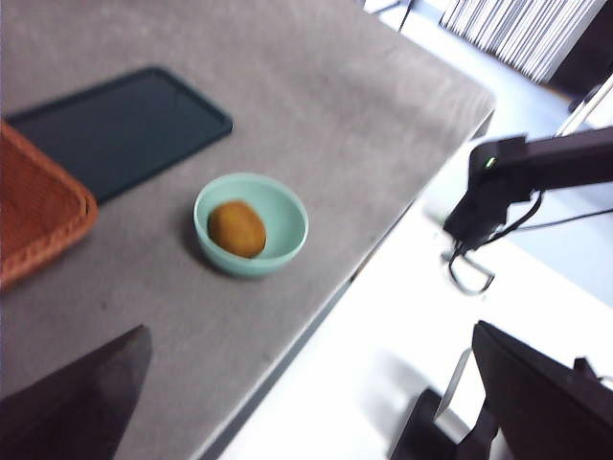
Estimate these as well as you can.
<question>lateral delta fingertips to the bowl at 282,211
Report lengths in m.</question>
<answer>Left: 0.038 m.</answer>
<question>Would the gripper still be short of the bowl at 282,211 after advancing 0.6 m in the direction it points?</question>
<answer>No.</answer>
